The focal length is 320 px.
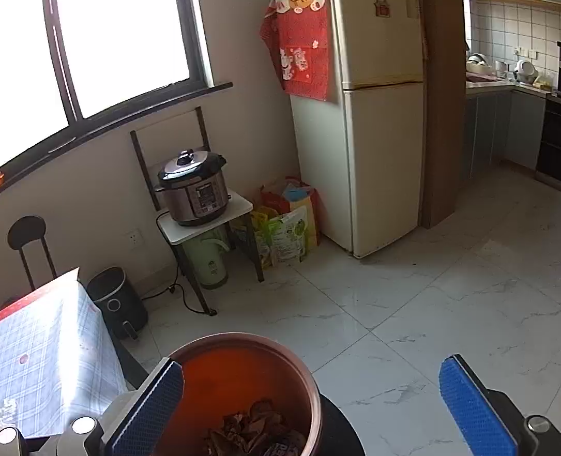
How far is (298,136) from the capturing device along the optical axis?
5.294 feet

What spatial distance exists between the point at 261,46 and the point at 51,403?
1.660m

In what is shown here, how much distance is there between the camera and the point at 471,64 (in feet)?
7.273

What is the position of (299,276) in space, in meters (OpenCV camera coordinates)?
(0.092, 0.243, 1.578)

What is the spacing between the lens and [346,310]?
4.405 ft

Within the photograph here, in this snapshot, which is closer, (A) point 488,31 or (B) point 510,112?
(B) point 510,112

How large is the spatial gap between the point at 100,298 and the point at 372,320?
1263mm

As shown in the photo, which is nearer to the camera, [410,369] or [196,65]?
[410,369]

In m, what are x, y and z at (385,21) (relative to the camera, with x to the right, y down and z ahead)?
(0.399, -0.862, 1.051)

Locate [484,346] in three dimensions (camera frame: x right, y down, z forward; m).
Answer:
(0.820, 0.458, 1.024)

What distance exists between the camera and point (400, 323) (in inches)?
47.97

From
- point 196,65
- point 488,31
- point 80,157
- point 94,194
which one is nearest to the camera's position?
point 80,157

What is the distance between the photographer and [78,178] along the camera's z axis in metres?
1.258

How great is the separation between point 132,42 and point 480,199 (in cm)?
236.0

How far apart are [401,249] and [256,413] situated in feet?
4.389

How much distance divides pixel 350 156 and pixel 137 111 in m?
1.062

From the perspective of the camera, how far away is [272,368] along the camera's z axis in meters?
0.433

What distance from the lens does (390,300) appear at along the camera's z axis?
1343mm

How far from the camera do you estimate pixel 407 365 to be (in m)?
1.046

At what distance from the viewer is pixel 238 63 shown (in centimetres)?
145.9

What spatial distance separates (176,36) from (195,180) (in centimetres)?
88.1

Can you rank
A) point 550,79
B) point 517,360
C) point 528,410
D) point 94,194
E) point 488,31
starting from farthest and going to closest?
point 488,31 → point 550,79 → point 94,194 → point 517,360 → point 528,410

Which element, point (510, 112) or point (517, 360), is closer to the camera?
point (517, 360)
